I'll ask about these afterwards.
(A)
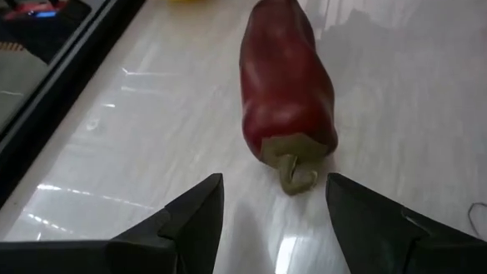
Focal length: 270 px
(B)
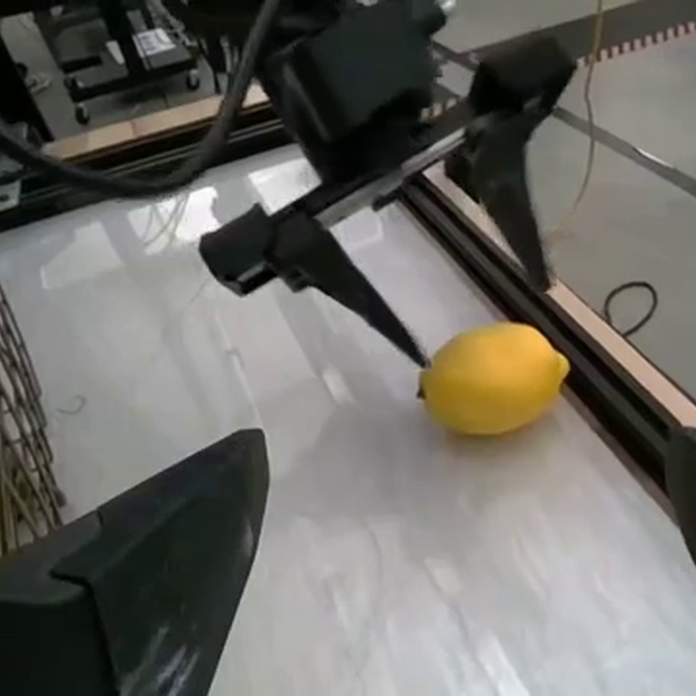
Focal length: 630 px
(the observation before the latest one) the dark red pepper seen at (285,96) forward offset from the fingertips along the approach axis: 0.3 inches
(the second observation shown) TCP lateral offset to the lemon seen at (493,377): Right by 1.1 inches
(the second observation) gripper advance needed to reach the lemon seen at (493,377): 6.7 inches
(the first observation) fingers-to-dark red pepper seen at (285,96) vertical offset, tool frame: Up by 1.4 inches
